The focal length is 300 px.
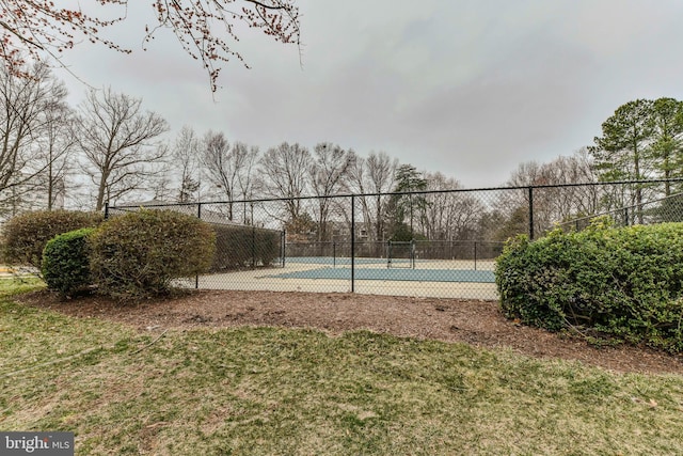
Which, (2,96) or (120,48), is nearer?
(120,48)

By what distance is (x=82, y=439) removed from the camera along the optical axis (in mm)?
1644

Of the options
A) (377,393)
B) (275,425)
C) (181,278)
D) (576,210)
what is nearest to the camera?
(275,425)

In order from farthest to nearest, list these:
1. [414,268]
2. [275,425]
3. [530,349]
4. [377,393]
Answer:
1. [414,268]
2. [530,349]
3. [377,393]
4. [275,425]

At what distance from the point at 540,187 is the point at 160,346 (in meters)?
5.20

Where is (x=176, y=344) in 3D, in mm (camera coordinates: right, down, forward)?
(-1688, 1191, 3053)

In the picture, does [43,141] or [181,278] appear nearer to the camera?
[181,278]

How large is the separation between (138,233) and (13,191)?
53.6 feet

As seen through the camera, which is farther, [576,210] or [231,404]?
[576,210]

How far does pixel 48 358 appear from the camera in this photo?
285 centimetres

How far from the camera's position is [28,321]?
4137 millimetres

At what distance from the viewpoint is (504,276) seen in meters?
3.61

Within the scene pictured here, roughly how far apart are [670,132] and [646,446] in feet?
71.5

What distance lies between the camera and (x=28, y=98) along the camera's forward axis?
43.0 feet

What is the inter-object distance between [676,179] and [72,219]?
10.1m

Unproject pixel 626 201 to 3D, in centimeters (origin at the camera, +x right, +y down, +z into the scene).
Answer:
(1357, -127, 1417)

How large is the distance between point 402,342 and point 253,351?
1.46m

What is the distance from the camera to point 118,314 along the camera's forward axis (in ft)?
14.2

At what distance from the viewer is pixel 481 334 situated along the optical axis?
317cm

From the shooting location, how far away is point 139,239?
15.6 ft

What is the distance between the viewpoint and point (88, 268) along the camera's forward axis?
518cm

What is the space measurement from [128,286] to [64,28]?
11.3 ft

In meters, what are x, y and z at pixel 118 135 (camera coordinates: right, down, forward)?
(-15.56, -6.49, 20.84)
